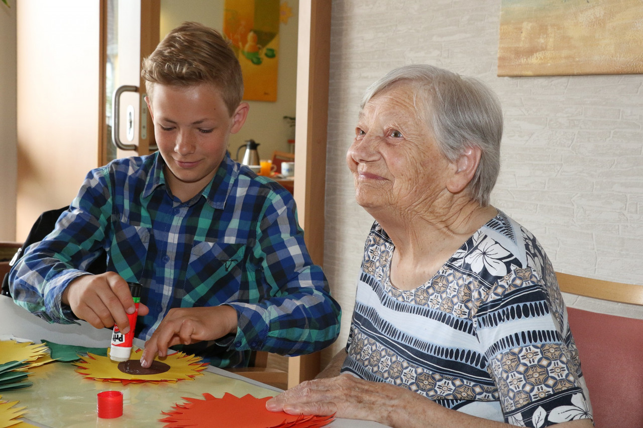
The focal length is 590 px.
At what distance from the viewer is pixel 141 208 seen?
1.48 meters

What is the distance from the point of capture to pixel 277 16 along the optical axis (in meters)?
6.14

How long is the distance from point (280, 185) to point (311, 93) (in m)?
0.95

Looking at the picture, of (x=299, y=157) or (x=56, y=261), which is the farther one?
(x=299, y=157)

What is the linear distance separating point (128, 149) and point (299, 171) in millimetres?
846

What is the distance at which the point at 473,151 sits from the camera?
1104 millimetres

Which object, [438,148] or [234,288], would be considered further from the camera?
[234,288]

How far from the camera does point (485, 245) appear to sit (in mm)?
1031

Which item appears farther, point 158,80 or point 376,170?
point 158,80

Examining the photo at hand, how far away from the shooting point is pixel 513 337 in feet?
2.99

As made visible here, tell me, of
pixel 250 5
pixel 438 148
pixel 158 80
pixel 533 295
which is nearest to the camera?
pixel 533 295

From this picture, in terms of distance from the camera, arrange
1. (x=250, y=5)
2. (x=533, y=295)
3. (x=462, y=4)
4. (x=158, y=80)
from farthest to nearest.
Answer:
1. (x=250, y=5)
2. (x=462, y=4)
3. (x=158, y=80)
4. (x=533, y=295)

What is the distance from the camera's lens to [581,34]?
175 centimetres

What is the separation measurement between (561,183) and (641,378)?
87 centimetres

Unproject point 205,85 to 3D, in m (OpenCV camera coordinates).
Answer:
(-0.27, -0.30, 1.39)

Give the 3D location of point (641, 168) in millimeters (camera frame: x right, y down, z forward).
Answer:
(921, -132, 1705)

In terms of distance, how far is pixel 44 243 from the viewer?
4.43 ft

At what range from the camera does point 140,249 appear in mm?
1468

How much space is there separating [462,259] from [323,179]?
1.47 meters

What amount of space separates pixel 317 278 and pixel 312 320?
0.13 meters

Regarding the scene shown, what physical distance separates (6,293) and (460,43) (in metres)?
1.59

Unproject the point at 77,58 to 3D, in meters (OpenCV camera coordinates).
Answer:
(-1.32, -0.84, 3.21)

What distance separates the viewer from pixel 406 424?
0.87 m
